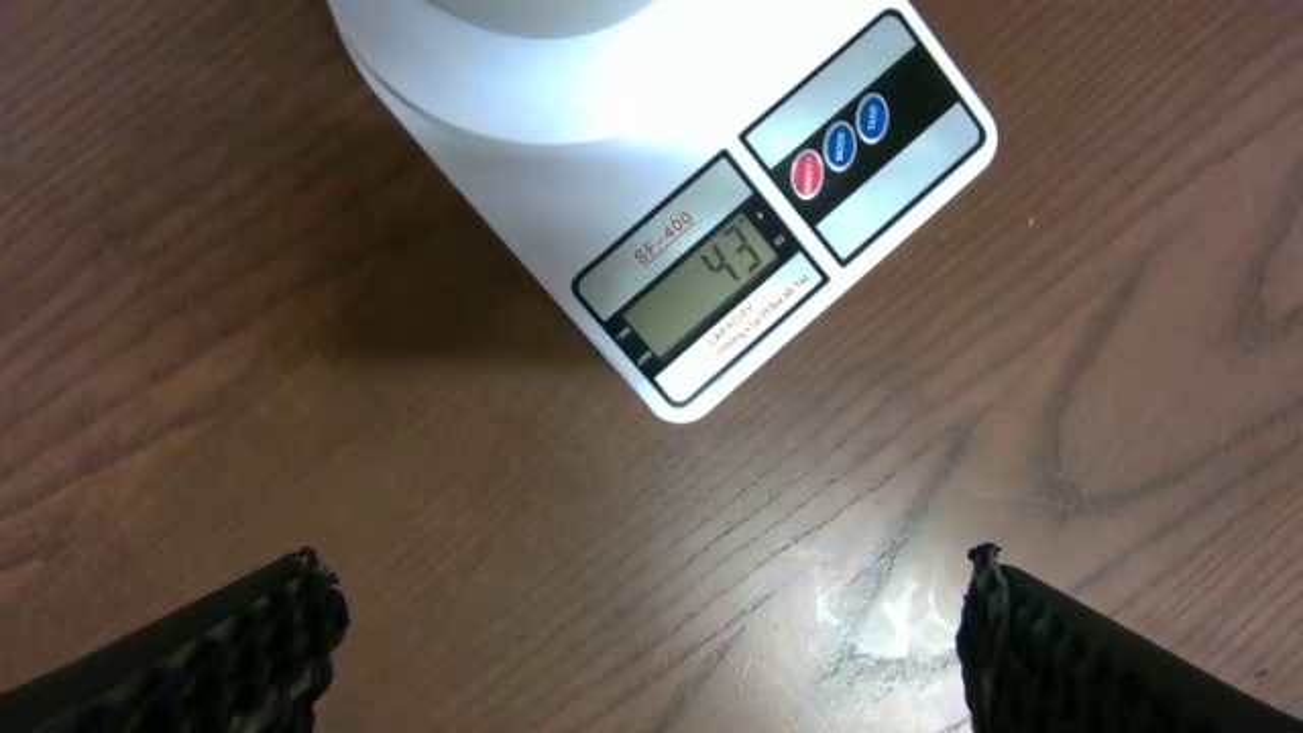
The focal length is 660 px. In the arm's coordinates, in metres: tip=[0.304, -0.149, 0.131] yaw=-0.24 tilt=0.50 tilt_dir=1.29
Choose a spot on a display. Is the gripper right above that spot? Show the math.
Display: pixel (725, 263)
Going straight down, the gripper lands at: (645, 478)
Offset right in the picture ≈ 0.027 m
Offset up in the picture ≈ 0.072 m
Picture right, in the arm's axes = (cos(yaw), sin(yaw)) = (cos(-0.24), sin(-0.24)) = (0.971, -0.238)
Picture up, in the arm's axes = (-sin(yaw), cos(yaw)) = (0.238, 0.971)
Move = offset right · picture right + offset up · picture up = 0.027 · (0.971, -0.238) + 0.072 · (0.238, 0.971) = (0.043, 0.063) m
Goal = tip + move = (0.304, -0.149) + (0.043, 0.063) = (0.347, -0.086) m
Length of the move = √(0.043² + 0.063²) = 0.076 m
Lined up (within 0.02 m)? 0.076 ≥ 0.02, so no
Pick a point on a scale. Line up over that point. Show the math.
Scale: pixel (703, 149)
Going straight down, the gripper lands at: (645, 478)
Offset right in the picture ≈ 0.018 m
Offset up in the picture ≈ 0.108 m
Picture right, in the arm's axes = (cos(yaw), sin(yaw)) = (cos(-0.24), sin(-0.24)) = (0.971, -0.238)
Picture up, in the arm's axes = (-sin(yaw), cos(yaw)) = (0.238, 0.971)
Move = offset right · picture right + offset up · picture up = 0.018 · (0.971, -0.238) + 0.108 · (0.238, 0.971) = (0.043, 0.101) m
Goal = tip + move = (0.304, -0.149) + (0.043, 0.101) = (0.347, -0.048) m
Length of the move = √(0.043² + 0.101²) = 0.110 m
Already lined up (within 0.02 m)? 0.110 ≥ 0.02, so no
